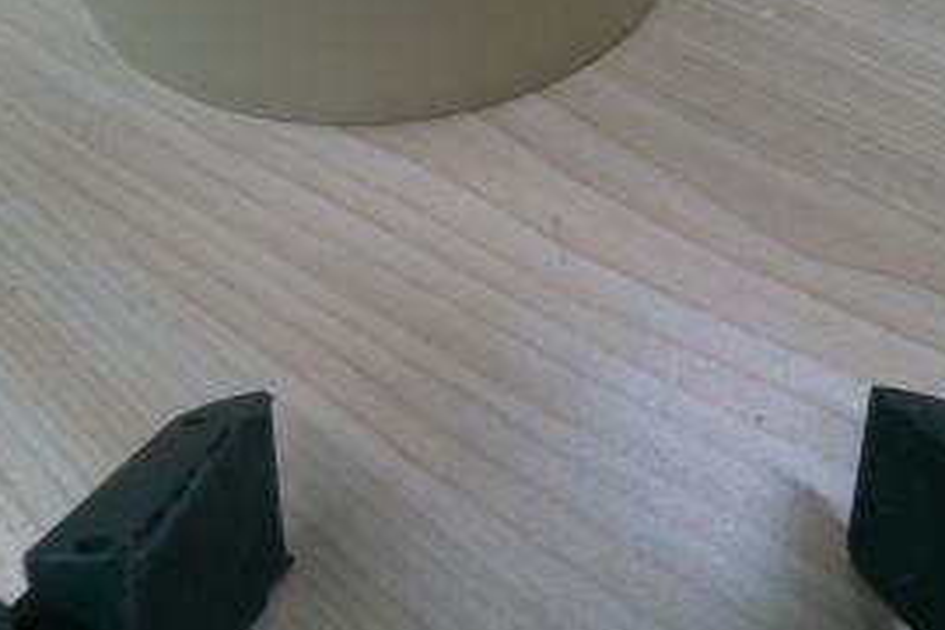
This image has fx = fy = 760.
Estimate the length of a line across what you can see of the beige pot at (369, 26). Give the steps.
True size ~ 9.8 cm
Edges: (113, 42), (617, 42)
Size in pixels = 617 - 113 = 504 px
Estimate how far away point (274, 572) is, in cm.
9.7
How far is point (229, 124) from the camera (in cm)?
14.2
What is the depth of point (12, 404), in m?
0.113
